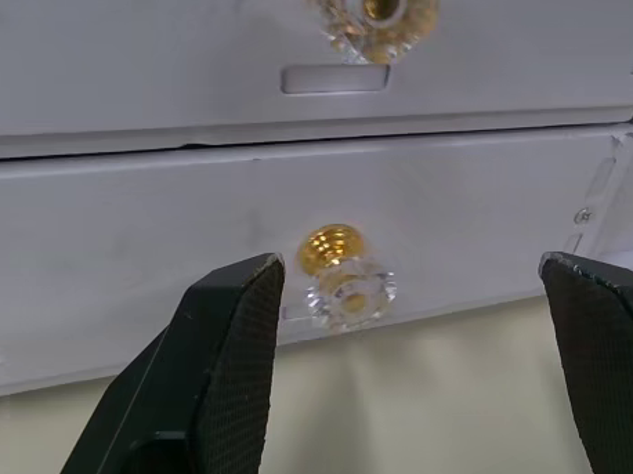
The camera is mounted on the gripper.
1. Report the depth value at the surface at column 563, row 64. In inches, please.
4.1 inches
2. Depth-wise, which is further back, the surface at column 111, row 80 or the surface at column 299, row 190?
The surface at column 299, row 190
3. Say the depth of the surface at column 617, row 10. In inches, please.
3.9 inches
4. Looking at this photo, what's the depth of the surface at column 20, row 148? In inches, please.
3.5 inches
